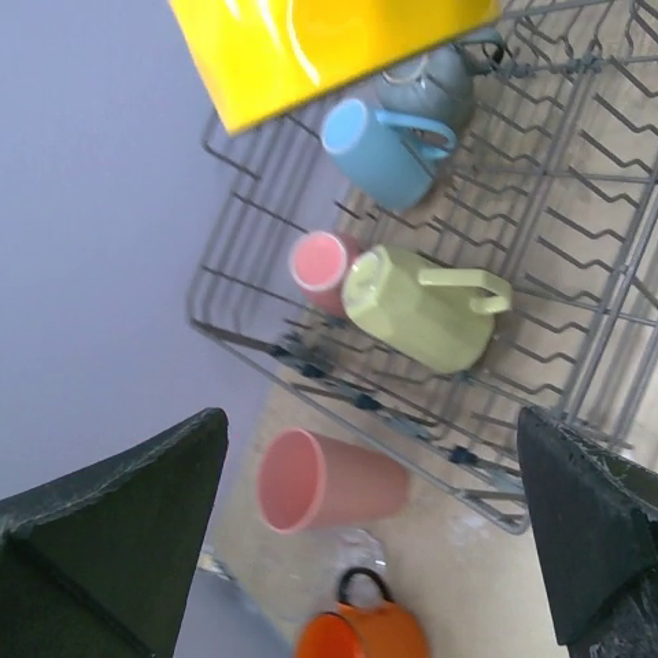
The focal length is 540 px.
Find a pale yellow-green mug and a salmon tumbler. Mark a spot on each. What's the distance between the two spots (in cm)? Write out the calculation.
Pale yellow-green mug: pixel (421, 300), depth ≈ 41.1 cm
Salmon tumbler: pixel (325, 480), depth ≈ 42.6 cm
Offset across the image ≈ 16.1 cm
Depth offset = 42.6 - 41.1 = 1.5 cm
Straight-line distance = √(offset across the image² + depth offset²) = √(16.1² + 1.5²) = 16.2 cm
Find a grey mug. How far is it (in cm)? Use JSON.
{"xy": [435, 85], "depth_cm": 50.6}
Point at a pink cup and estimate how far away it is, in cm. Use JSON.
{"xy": [318, 263], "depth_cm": 49.3}
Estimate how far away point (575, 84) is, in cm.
50.7
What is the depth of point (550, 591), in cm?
11.9
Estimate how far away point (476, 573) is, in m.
0.458
